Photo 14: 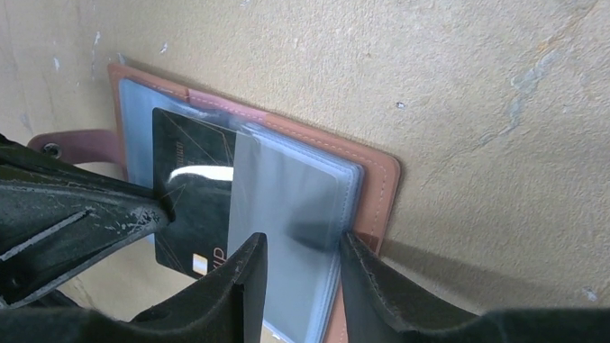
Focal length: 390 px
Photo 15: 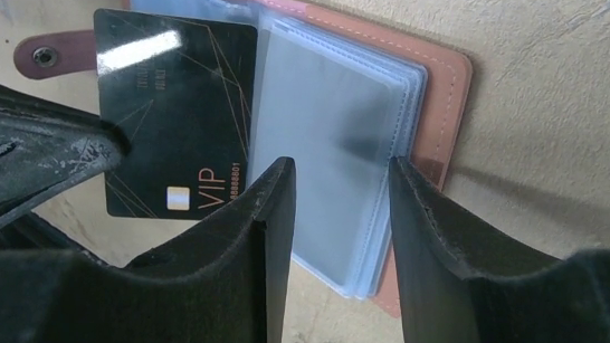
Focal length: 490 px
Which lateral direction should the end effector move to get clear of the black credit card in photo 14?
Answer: Right
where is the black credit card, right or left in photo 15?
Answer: Left
